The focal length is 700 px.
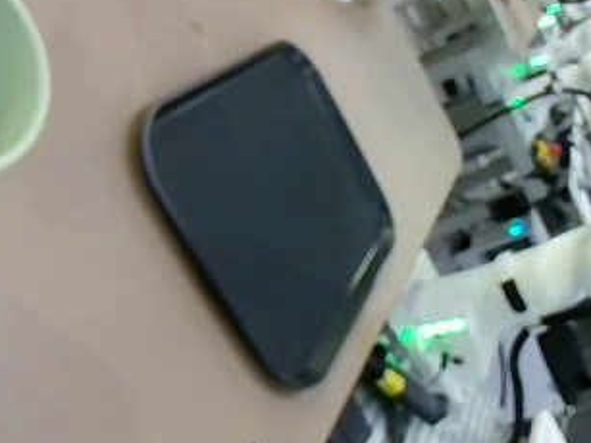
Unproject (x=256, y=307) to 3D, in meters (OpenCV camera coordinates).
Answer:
(-0.032, 0.069, 0.572)

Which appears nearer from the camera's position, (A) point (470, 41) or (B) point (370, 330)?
(B) point (370, 330)

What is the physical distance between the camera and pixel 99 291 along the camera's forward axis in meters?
0.444

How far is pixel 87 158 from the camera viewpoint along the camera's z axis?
474 mm

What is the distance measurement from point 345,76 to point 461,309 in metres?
0.425

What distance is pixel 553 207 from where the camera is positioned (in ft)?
8.495

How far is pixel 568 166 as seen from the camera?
2522mm

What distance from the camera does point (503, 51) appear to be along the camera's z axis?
8.355ft

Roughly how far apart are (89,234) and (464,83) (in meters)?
2.330

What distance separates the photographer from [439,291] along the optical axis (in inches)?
43.87

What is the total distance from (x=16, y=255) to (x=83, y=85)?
0.485 feet

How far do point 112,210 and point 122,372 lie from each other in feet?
0.366

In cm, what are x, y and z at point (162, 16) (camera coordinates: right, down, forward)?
(-11.9, -17.6, 59.4)

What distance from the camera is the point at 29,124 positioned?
0.784ft

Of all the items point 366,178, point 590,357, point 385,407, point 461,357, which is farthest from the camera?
point 590,357

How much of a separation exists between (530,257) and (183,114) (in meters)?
0.676

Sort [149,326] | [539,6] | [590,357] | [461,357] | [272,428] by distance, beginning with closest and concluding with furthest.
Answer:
[149,326]
[272,428]
[461,357]
[539,6]
[590,357]

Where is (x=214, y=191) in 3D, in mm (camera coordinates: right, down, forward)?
(-67, -24, 576)

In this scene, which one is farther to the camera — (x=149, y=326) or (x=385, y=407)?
(x=385, y=407)

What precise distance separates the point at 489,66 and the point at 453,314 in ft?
5.637

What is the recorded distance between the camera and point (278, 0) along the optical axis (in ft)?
2.591

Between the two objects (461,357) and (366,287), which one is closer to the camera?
(366,287)

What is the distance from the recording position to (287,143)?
700 mm
